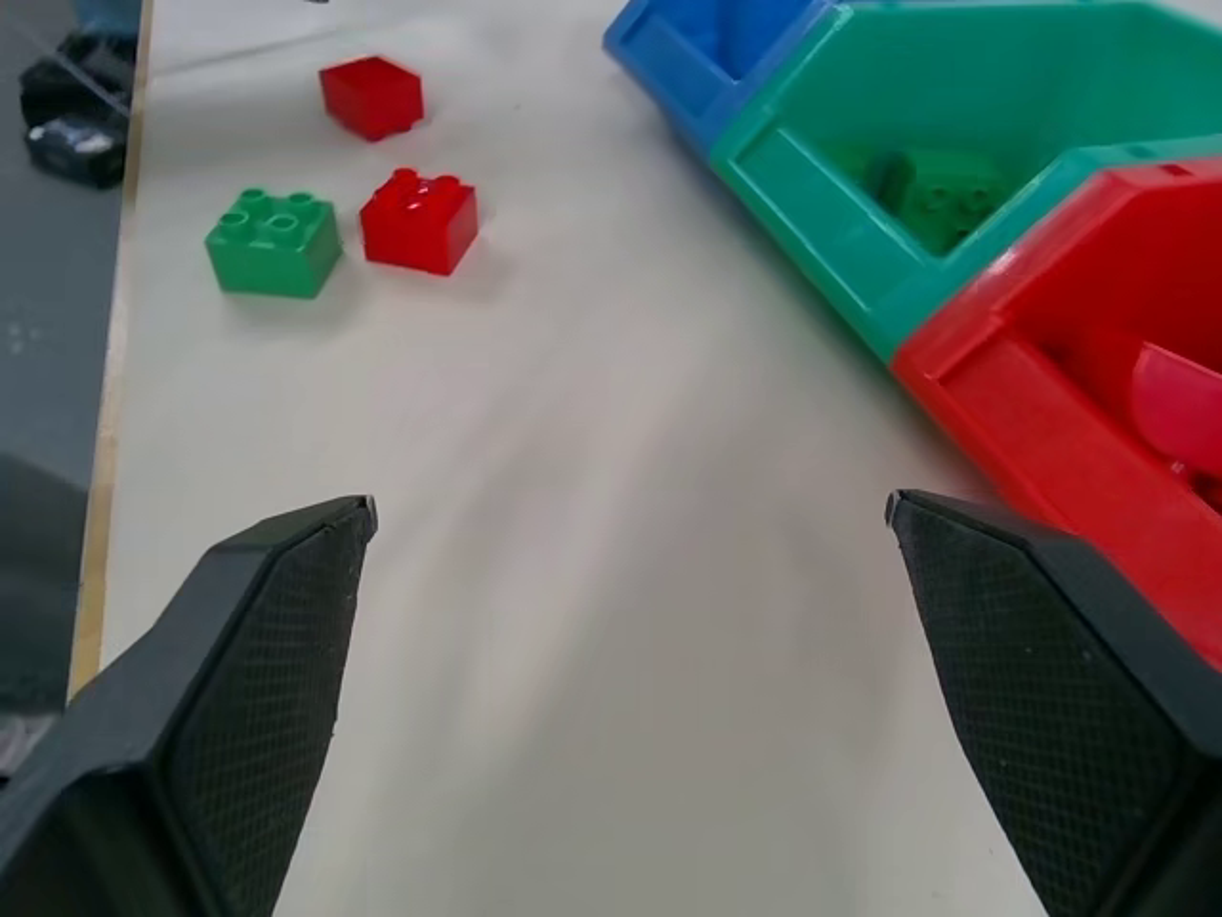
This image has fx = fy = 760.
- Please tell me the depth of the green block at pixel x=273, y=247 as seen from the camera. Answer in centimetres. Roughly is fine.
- 23 cm.
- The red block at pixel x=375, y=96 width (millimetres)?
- 44 mm.
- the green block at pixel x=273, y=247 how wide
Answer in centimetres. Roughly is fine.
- 4 cm.
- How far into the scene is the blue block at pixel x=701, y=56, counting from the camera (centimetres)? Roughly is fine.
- 29 cm.
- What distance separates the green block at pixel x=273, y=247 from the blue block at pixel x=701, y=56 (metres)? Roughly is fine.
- 0.18 m.
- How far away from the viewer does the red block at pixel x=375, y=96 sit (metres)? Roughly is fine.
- 0.32 m.
